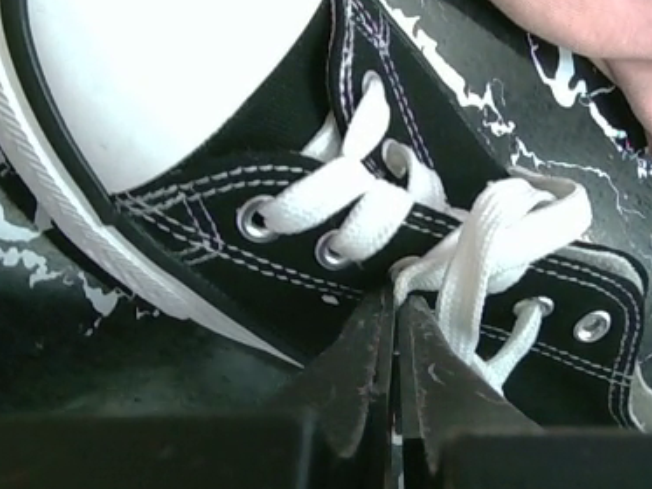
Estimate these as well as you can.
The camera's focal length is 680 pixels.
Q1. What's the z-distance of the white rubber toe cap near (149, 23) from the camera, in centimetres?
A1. Estimated at 12.2 centimetres.

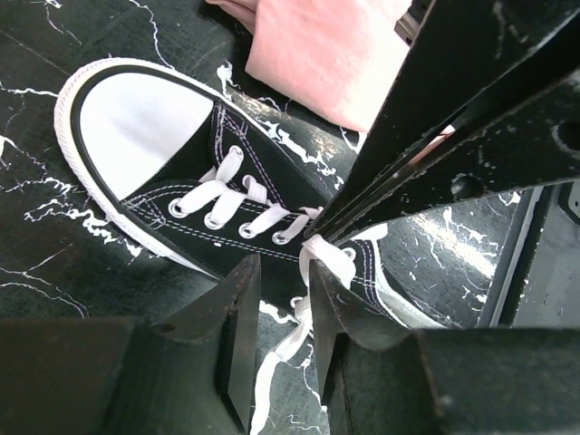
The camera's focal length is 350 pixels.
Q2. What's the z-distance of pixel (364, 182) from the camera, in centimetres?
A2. Estimated at 12.1 centimetres.

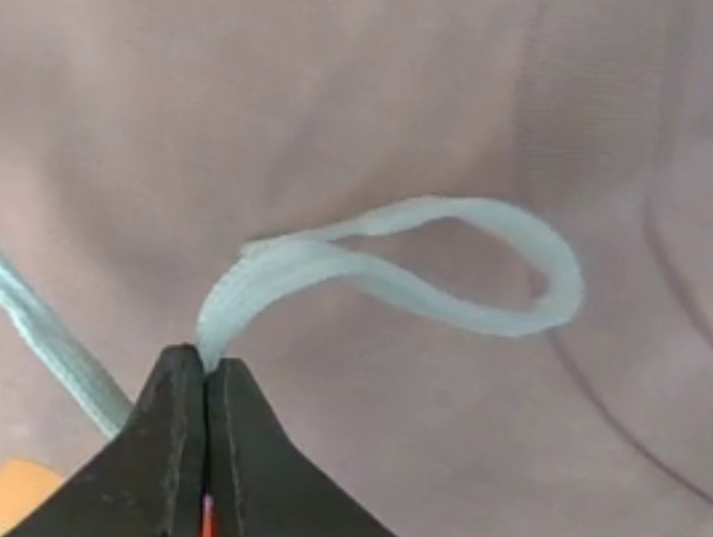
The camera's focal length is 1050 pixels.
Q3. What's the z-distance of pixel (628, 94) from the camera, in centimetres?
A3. Estimated at 17.0 centimetres.

